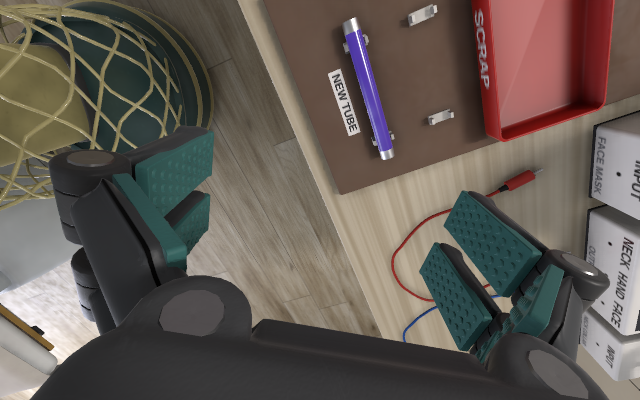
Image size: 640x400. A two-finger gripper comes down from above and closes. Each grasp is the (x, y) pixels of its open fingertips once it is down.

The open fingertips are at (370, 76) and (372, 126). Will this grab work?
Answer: No

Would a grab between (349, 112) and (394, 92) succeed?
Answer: Yes

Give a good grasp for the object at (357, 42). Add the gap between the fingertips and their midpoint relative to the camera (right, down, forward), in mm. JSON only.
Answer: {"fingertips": [[352, 101], [386, 88]], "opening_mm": 38, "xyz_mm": [52, -112, 284]}

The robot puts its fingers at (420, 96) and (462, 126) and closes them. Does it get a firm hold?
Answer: Yes

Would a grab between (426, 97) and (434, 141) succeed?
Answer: Yes

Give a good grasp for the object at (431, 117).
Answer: [[413, 126], [465, 106]]

